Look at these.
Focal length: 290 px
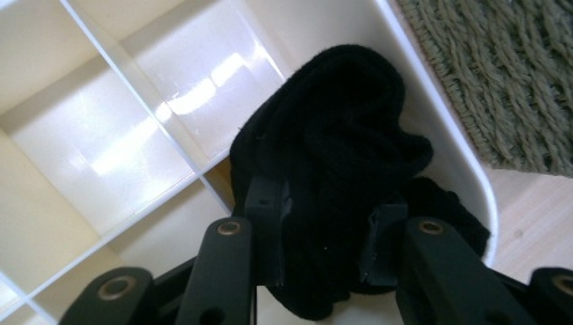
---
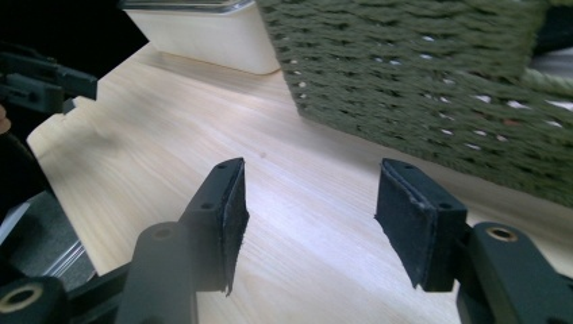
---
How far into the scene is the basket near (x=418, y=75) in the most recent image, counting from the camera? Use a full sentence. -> The depth at the basket near (x=418, y=75) in the most recent image is 14.8 centimeters.
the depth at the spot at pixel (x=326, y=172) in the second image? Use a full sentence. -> The estimated depth of the spot at pixel (x=326, y=172) in the second image from the camera is 21.2 centimeters.
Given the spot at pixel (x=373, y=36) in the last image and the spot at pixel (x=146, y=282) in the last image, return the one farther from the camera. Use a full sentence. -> Comparing the spot at pixel (x=146, y=282) in the last image and the spot at pixel (x=373, y=36) in the last image, the more distant object is the spot at pixel (x=373, y=36) in the last image.
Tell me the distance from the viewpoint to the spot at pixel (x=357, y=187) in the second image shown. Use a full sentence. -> The range from the camera to the spot at pixel (x=357, y=187) in the second image shown is 19.5 centimeters.
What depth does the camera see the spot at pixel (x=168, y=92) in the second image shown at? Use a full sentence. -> The camera's distance to the spot at pixel (x=168, y=92) in the second image shown comes out to 37.2 centimeters.
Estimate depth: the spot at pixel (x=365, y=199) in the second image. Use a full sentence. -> The spot at pixel (x=365, y=199) in the second image has a depth from the camera of 18.8 centimeters.
